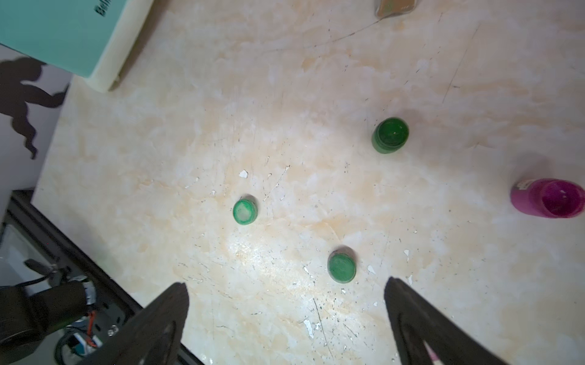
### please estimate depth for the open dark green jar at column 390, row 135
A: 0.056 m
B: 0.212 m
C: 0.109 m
B

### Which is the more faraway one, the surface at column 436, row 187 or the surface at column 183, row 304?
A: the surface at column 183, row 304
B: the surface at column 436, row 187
B

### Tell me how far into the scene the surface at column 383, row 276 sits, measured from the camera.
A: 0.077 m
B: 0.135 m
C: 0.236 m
C

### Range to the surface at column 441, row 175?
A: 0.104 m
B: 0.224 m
B

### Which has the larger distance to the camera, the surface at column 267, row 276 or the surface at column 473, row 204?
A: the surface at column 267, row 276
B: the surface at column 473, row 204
A

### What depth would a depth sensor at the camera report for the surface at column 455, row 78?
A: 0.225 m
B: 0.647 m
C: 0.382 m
A

